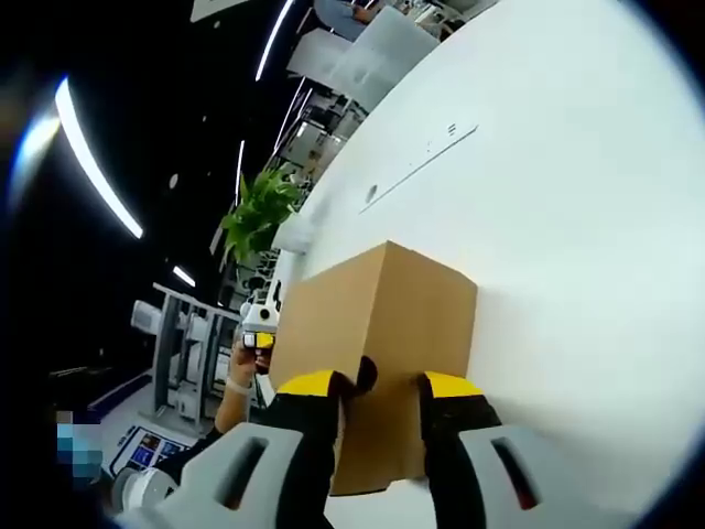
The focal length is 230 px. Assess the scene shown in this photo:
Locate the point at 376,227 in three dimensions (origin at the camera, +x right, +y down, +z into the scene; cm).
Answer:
(1.2, -6.1, 33.3)

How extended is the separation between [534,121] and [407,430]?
0.823ft

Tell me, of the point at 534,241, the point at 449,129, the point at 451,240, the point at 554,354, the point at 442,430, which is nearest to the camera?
the point at 442,430

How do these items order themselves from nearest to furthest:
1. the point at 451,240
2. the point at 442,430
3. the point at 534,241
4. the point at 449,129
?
the point at 442,430 → the point at 534,241 → the point at 451,240 → the point at 449,129

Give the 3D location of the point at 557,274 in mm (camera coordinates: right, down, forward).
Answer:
(111, 3, 103)

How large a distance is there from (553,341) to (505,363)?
0.034m

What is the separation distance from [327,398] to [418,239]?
187 mm

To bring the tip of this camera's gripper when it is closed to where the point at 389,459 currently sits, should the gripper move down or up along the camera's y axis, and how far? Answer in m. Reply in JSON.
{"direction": "down", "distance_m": 0.046}

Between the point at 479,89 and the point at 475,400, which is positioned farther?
the point at 479,89

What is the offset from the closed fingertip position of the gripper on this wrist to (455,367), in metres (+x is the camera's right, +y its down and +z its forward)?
(0.045, 0.008, 0.005)

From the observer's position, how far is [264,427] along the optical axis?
0.201 ft

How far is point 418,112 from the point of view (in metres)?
0.344

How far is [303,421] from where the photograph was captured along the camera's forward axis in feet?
0.227

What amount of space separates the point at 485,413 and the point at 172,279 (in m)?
4.989

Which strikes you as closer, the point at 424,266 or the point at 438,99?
the point at 424,266

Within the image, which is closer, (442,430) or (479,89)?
(442,430)

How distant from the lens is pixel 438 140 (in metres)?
0.260

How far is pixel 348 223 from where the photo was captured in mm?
446

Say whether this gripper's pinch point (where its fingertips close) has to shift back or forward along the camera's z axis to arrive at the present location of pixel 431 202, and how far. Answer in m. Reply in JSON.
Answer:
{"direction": "forward", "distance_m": 0.110}

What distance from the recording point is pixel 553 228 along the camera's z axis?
11.1 centimetres

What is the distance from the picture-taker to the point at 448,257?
19.1cm

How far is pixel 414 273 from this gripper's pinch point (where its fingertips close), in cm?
5.5

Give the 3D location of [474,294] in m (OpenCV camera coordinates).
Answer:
(0.075, 0.018, 0.152)

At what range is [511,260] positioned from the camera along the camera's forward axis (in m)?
0.136

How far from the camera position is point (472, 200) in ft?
0.605

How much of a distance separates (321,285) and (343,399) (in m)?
0.098

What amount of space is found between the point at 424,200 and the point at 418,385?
20.3 centimetres
